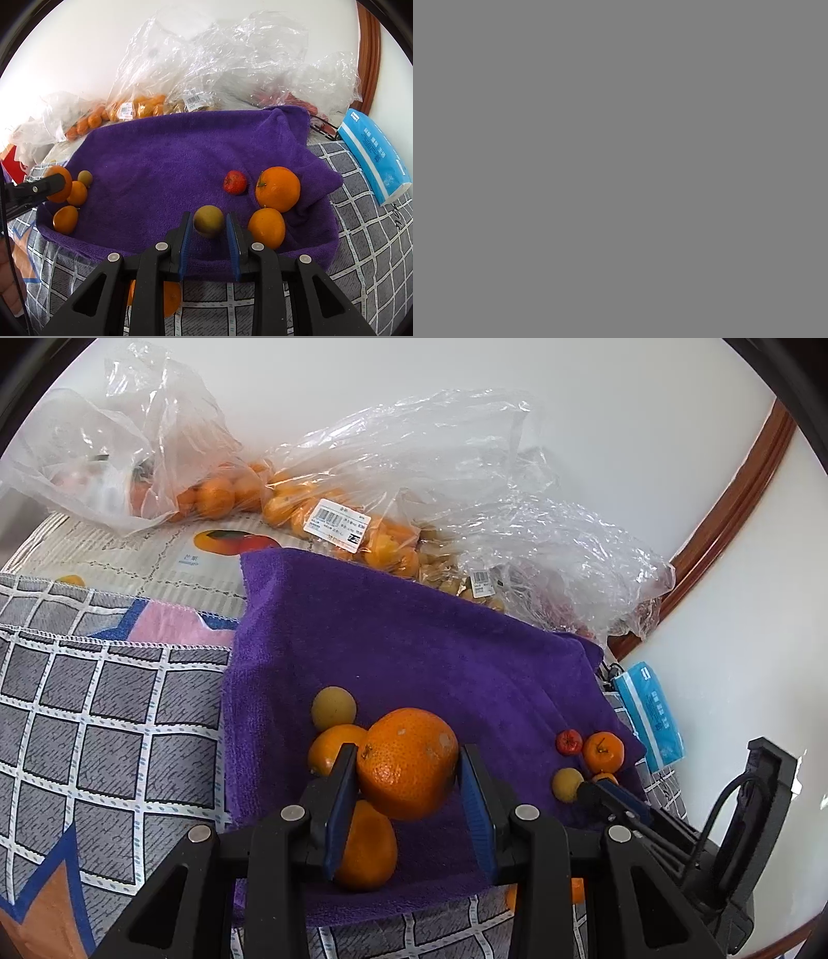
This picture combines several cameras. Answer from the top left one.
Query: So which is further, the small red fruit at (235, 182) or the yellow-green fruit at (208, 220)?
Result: the small red fruit
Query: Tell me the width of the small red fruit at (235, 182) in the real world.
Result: 0.024 meters
